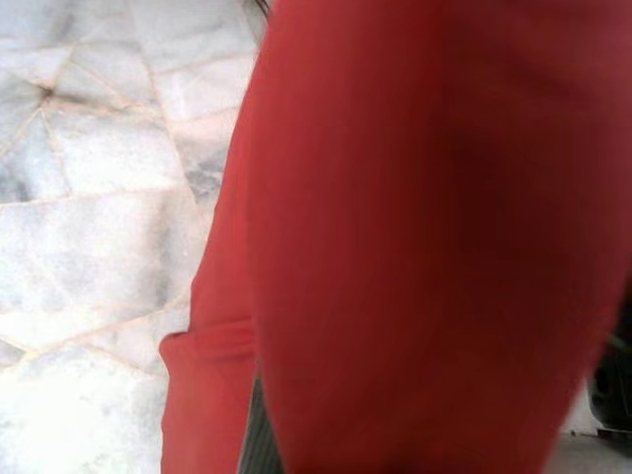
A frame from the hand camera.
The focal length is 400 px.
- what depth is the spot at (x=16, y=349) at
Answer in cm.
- Approx. 69.9 cm.
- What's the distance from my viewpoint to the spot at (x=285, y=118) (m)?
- Approx. 0.089 m.
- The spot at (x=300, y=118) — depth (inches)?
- Approx. 3.0 in.
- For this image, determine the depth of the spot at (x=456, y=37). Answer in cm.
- Approx. 6.4 cm.
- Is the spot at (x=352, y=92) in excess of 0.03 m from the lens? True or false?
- True.
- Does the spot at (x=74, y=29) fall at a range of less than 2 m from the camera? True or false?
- True.
